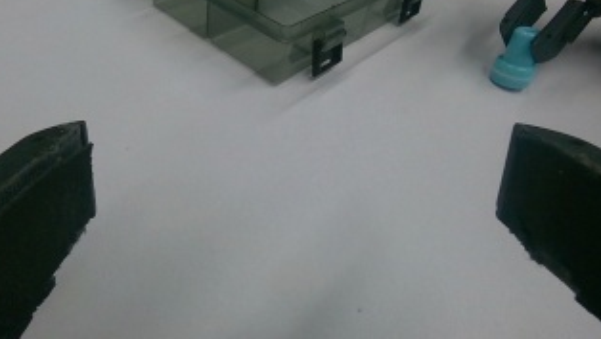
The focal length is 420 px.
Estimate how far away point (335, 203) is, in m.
0.20
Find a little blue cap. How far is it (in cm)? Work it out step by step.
Location: (510, 73)
Edge pixels: (506, 51), (534, 67)
Apparent size = sqrt((534 - 506)^2 + (67 - 51)^2) = 32 px
Actual size ≈ 2.1 cm
Distance = focal length * actual size / apparent size = 420 * 2.1 / 32 = 27.6 cm
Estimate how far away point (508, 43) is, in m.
0.29
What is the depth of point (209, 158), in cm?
20.7
